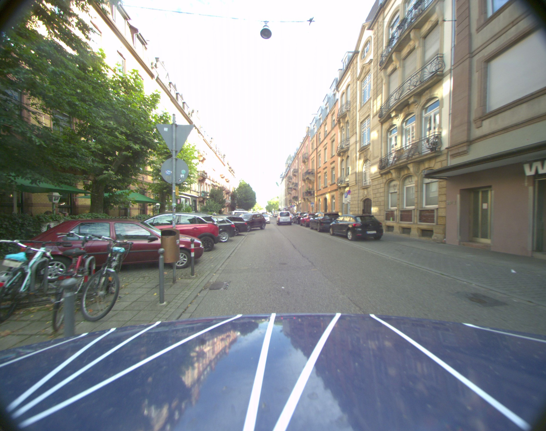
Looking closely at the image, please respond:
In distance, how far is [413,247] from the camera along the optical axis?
8.61 m

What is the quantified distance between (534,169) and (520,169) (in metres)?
0.88

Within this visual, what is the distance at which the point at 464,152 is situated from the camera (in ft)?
25.6

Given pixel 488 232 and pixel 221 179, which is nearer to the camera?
pixel 488 232

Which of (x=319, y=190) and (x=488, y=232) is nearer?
(x=488, y=232)

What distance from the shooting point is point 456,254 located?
7105 mm

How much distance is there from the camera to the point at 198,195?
33826 mm

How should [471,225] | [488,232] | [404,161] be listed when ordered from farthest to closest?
[404,161] > [471,225] > [488,232]

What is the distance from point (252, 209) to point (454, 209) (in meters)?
73.4

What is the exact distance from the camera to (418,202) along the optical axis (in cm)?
1037

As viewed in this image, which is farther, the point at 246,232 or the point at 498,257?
the point at 246,232

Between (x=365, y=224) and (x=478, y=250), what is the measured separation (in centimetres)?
407

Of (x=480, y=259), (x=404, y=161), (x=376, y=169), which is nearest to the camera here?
(x=480, y=259)

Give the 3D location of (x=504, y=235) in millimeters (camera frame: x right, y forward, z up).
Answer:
(7821, 6505, -611)

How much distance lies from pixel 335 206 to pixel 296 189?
27814mm

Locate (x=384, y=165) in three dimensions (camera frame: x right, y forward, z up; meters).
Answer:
(7.53, 13.08, 3.59)

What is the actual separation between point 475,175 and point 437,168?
1.90 m

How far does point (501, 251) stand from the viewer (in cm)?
657

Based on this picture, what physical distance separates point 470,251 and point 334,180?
17.3 m

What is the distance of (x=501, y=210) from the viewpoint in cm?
658

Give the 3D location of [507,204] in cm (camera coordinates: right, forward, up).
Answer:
(785, 646, 46)

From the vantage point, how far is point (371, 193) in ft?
49.6

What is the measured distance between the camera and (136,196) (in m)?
13.8
